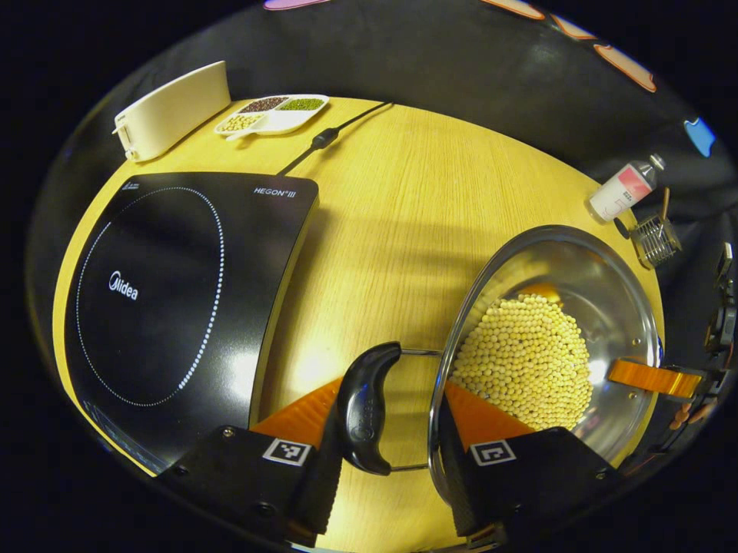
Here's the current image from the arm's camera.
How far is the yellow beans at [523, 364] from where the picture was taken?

16.5 cm.

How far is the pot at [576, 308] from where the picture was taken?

17.7 cm.

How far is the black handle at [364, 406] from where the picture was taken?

10.0 cm.

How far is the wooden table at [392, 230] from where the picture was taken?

20.7 cm.

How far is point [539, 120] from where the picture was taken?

24.6 cm.

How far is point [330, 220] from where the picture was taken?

20.7 cm.

